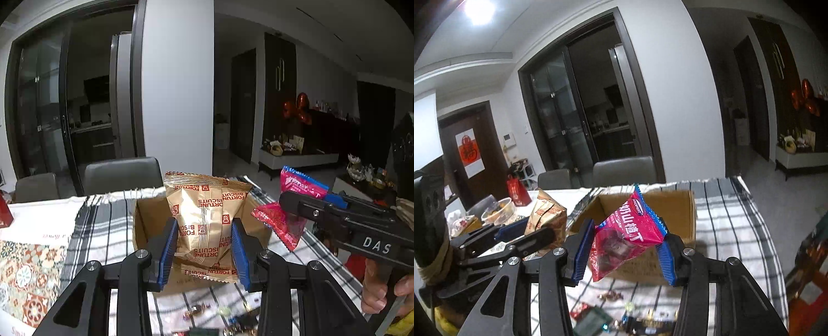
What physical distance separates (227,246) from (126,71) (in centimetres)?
152.7

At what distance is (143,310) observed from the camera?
42 millimetres

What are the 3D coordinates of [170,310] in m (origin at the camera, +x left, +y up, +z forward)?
(0.067, -0.264, 0.228)

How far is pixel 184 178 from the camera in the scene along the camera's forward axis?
0.415 ft

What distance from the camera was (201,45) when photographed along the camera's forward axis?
1148mm

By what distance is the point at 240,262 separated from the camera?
0.078m

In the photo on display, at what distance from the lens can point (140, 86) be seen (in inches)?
45.07

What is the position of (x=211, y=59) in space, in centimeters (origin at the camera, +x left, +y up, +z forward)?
(-3.9, 91.6, 121.9)

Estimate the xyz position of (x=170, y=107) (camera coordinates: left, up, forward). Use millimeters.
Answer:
(286, 486, 1281)

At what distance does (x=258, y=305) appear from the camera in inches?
9.11

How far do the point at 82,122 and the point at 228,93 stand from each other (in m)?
3.271

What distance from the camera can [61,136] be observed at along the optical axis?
112.0cm

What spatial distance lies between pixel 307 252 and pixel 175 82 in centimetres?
135.0

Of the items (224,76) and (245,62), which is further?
(224,76)

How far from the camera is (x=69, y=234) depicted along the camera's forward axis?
371mm

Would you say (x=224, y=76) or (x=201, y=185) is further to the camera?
(x=224, y=76)

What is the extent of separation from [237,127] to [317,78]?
1998 millimetres

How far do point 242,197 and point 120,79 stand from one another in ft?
5.134

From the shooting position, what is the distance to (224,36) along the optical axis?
2.590m

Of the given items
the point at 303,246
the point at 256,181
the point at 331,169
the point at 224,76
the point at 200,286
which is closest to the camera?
the point at 200,286

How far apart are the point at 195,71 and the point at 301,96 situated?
204.2cm

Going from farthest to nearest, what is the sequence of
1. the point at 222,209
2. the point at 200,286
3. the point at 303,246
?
the point at 303,246
the point at 200,286
the point at 222,209

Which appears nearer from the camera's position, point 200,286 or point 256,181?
point 200,286
